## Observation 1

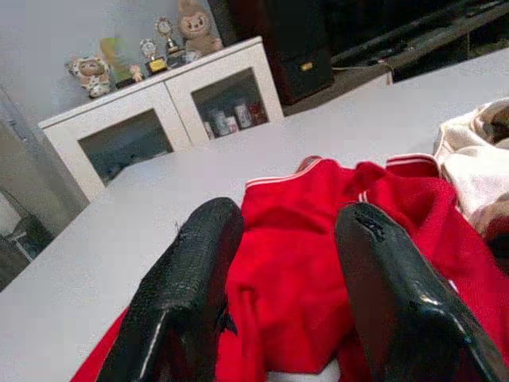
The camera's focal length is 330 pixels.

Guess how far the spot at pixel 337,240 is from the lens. Measured from the camera, the spot at pixel 337,240 is 102 millimeters away.
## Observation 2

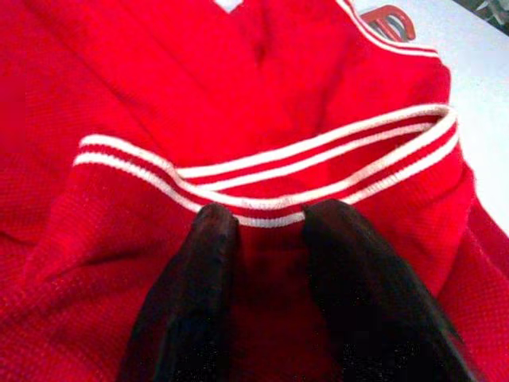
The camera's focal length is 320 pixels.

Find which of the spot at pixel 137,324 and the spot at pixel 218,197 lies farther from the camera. Of the spot at pixel 137,324 and the spot at pixel 218,197, the more remote from the camera is the spot at pixel 218,197.
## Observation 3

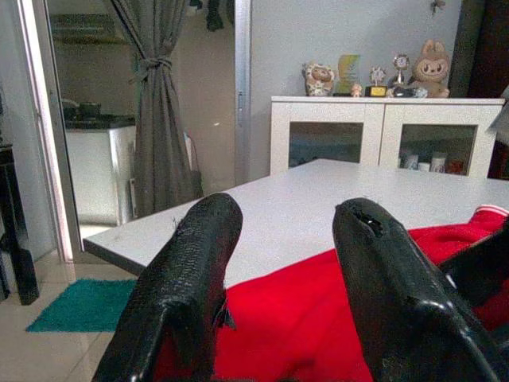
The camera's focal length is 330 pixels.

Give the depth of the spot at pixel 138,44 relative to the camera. The spot at pixel 138,44 is at a depth of 1258 millimeters.
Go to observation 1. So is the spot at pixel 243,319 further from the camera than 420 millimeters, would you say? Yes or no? no
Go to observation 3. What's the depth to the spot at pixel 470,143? The distance between the lens and the spot at pixel 470,143 is 1055 millimeters.
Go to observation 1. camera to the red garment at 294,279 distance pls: The red garment at 294,279 is at a depth of 237 millimeters.
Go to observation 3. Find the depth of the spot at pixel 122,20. The distance from the camera to the spot at pixel 122,20 comes out to 1224 millimeters.
